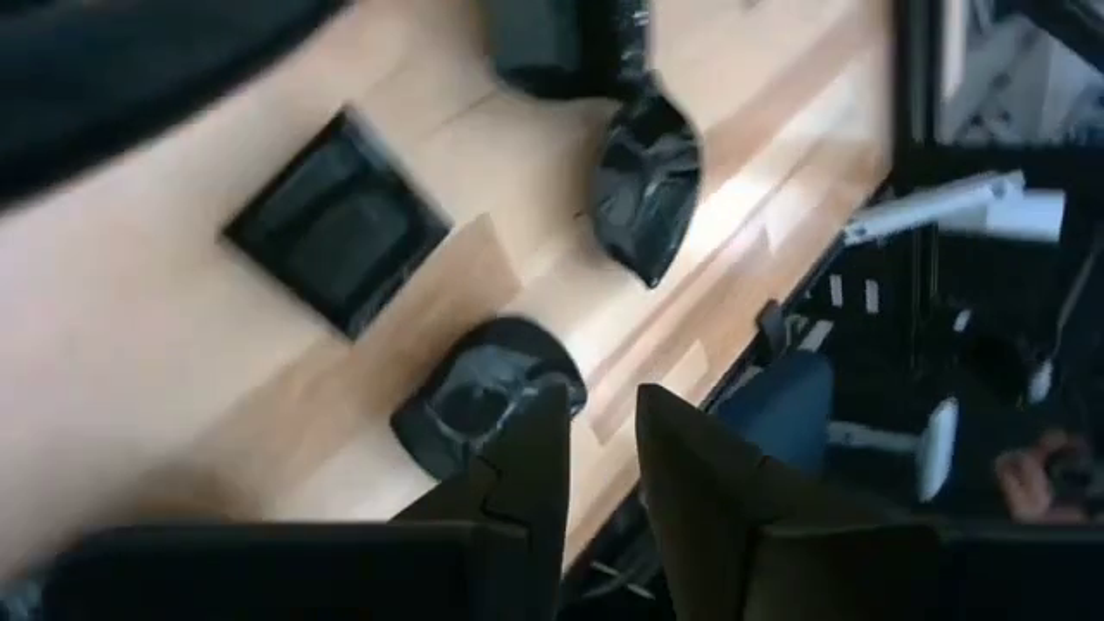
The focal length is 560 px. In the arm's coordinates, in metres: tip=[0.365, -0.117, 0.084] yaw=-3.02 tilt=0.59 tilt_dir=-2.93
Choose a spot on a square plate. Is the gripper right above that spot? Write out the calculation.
Square plate: pixel (337, 225)
Going straight down, the gripper lands at: (384, 278)
Offset right in the image ≈ -0.015 m
Offset up in the image ≈ 0.023 m
Image right, in the arm's axes = (cos(yaw), sin(yaw)) = (cos(-3.02), sin(-3.02)) = (-0.993, -0.121)
Image up, in the arm's axes = (-sin(yaw), cos(yaw)) = (0.121, -0.993)
Move = offset right · image right + offset up · image up = -0.015 · (-0.993, -0.121) + 0.023 · (0.121, -0.993) = (0.018, -0.021) m
Goal = tip + move = (0.365, -0.117) + (0.018, -0.021) = (0.383, -0.138) m
Distance to move = √(0.018² + (-0.021)²) = 0.028 m
Lined up (within 0.02 m)? 0.028 ≥ 0.02, so no
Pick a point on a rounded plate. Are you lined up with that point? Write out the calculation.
Rounded plate: pixel (485, 388)
Going straight down, the gripper lands at: (384, 278)
Offset right in the image ≈ 0.038 m
Offset up in the image ≈ -0.054 m
Image right, in the arm's axes = (cos(yaw), sin(yaw)) = (cos(-3.02), sin(-3.02)) = (-0.993, -0.121)
Image up, in the arm's axes = (-sin(yaw), cos(yaw)) = (0.121, -0.993)
Move = offset right · image right + offset up · image up = 0.038 · (-0.993, -0.121) + (-0.054) · (0.121, -0.993) = (-0.044, 0.049) m
Goal = tip + move = (0.365, -0.117) + (-0.044, 0.049) = (0.321, -0.068) m
Distance to move = √((-0.044)² + 0.049²) = 0.066 m
Lined up (within 0.02 m)? 0.066 ≥ 0.02, so no
